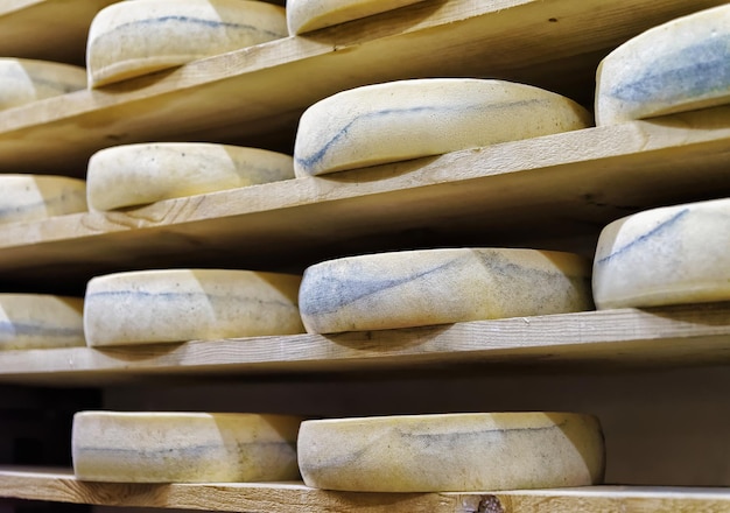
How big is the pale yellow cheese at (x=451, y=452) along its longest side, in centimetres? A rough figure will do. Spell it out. thirty-five centimetres
